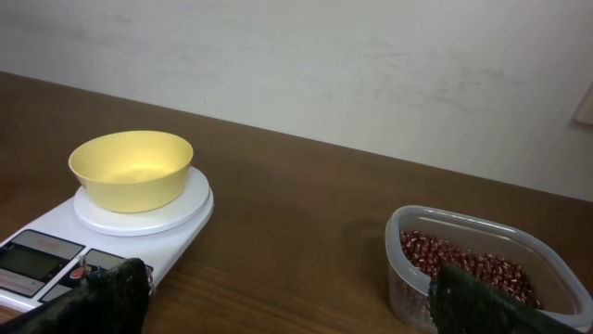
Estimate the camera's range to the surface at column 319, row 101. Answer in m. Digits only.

0.600

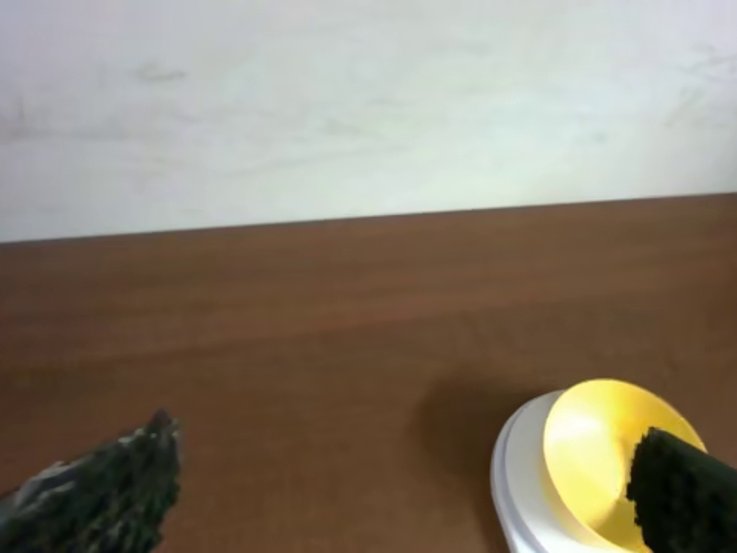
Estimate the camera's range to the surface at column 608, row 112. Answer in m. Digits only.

0.527

